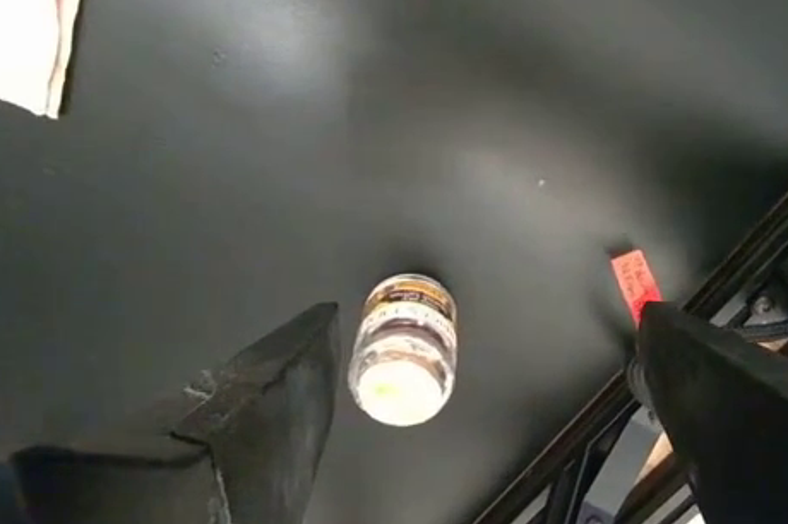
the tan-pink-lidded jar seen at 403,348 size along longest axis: 6 centimeters
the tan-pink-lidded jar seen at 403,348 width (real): 4 centimeters
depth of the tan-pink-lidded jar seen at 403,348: 20 centimeters
